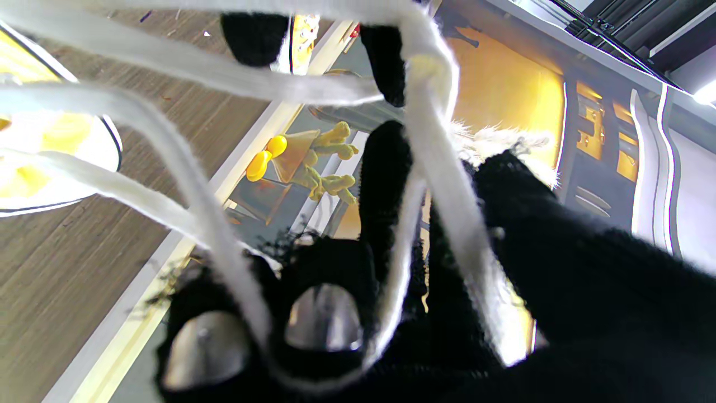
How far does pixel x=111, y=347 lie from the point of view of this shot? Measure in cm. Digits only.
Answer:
33.5
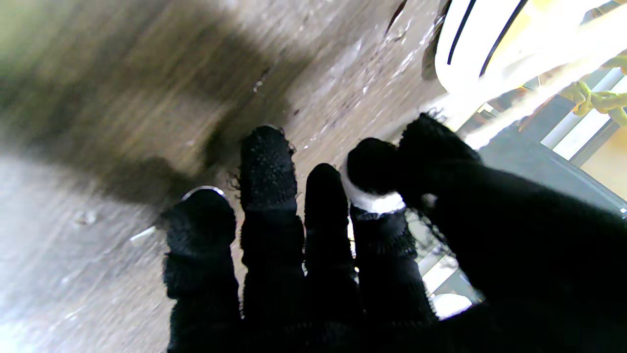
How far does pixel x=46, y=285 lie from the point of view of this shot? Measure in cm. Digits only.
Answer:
7.8
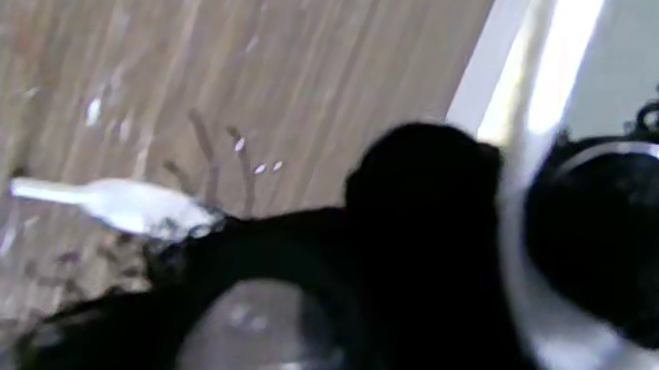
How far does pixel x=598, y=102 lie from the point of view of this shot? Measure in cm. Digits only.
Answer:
40.1
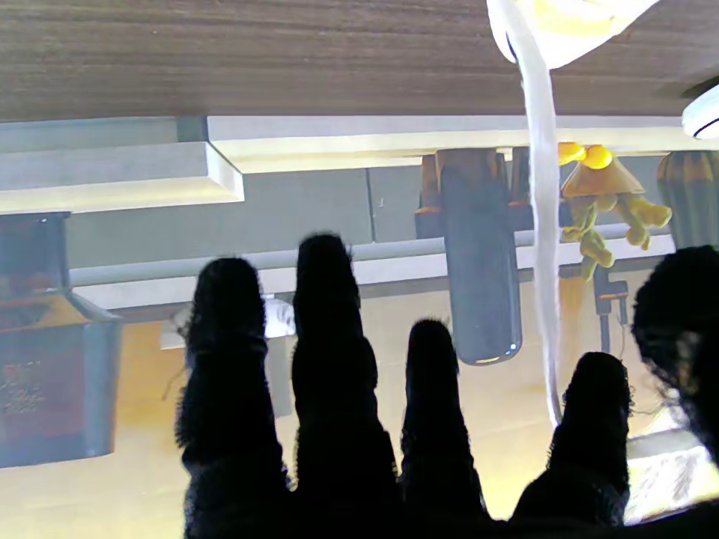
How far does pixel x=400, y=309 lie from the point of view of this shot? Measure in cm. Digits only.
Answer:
47.3
